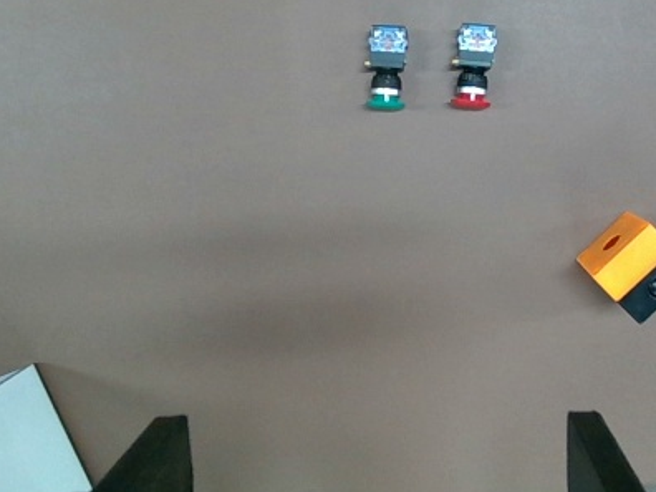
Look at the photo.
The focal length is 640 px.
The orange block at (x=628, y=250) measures 70 millimetres across.
